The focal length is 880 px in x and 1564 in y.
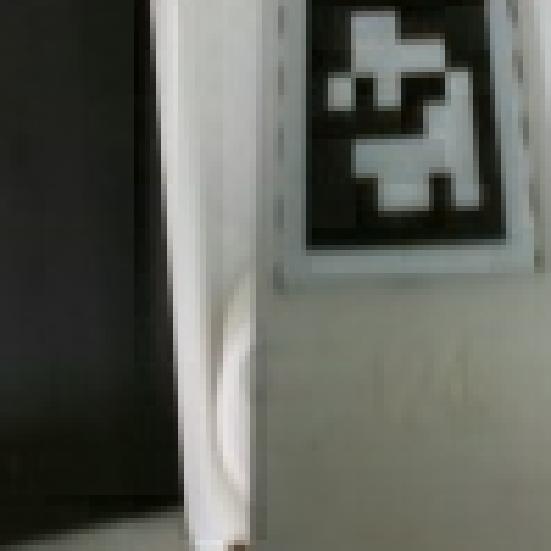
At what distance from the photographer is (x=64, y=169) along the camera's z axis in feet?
0.809

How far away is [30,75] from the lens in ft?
0.794

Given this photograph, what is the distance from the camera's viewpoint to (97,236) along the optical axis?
25.0 centimetres

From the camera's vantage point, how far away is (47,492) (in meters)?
0.264

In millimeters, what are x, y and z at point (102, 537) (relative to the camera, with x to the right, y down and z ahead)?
(-49, 42, 263)

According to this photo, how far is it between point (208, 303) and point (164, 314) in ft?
0.075

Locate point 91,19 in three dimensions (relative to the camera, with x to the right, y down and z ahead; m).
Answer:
(-0.049, -0.039, 0.239)

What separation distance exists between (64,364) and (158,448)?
0.030 meters

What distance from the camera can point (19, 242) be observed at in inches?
9.86

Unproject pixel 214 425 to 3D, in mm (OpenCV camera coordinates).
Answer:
(-16, 22, 232)

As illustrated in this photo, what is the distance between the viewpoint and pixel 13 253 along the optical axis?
9.89 inches

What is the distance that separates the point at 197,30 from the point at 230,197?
0.027 m

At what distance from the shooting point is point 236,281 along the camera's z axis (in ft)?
0.817

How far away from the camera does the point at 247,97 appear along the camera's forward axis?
0.788ft

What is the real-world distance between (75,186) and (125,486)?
5.2 centimetres

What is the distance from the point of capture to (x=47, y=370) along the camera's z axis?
0.845 ft
